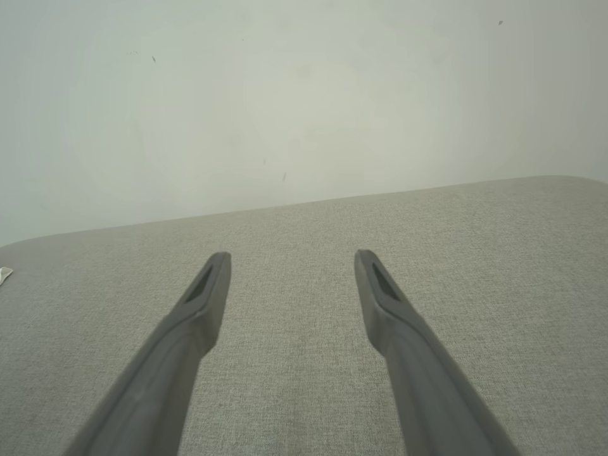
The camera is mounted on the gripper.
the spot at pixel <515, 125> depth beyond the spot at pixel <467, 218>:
21 cm.
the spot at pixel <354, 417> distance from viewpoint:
17 cm.
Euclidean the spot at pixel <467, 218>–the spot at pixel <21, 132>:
87 cm.
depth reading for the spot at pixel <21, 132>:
65 cm.
